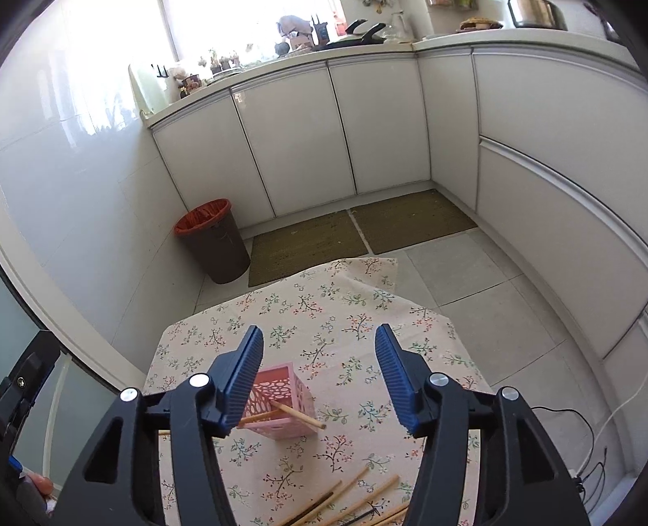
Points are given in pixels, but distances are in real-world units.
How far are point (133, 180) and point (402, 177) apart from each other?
1.17 m

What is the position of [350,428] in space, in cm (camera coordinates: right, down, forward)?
(3.7, 22.4, 29.0)

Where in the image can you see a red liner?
[204,217]

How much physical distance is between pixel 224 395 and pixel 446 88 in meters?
1.08

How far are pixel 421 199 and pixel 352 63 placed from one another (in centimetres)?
73.1

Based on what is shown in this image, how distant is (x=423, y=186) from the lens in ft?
3.96

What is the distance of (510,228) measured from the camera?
67.8cm

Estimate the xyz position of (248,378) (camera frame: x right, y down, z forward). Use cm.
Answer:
(-2.9, 4.5, 8.8)

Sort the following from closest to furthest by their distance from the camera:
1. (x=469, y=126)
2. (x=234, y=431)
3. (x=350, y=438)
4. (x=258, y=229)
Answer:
(x=350, y=438)
(x=234, y=431)
(x=469, y=126)
(x=258, y=229)

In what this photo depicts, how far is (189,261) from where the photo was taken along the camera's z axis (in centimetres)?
100.5

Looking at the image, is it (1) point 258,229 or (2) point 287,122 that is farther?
(1) point 258,229

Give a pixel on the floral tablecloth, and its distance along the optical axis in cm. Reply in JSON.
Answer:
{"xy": [324, 318], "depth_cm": 44.8}

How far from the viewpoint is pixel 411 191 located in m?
1.22

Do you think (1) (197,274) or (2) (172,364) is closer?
(2) (172,364)

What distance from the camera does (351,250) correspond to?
100.4 cm

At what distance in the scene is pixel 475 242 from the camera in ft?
2.86

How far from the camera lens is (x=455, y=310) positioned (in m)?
0.68

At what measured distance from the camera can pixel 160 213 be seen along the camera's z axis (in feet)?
2.77

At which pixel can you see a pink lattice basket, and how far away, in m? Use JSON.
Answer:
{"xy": [283, 398], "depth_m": 0.319}

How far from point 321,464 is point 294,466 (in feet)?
0.13
